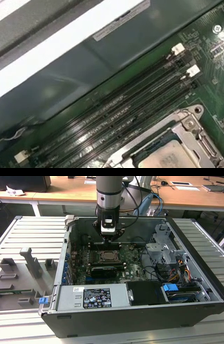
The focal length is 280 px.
range to point (53, 77) - 144 mm
how much farther the cover at (204, 141) is than point (42, 99) - 36 mm
true distance point (42, 99) to the cover at (204, 141) - 127 mm
real distance point (91, 88) to point (90, 85) - 11 mm
3D dist point (206, 108) to point (53, 77) - 134 mm
camera range to point (162, 132) - 219 mm
point (6, 164) camera depth - 238 mm
depth of point (90, 85) - 221 mm
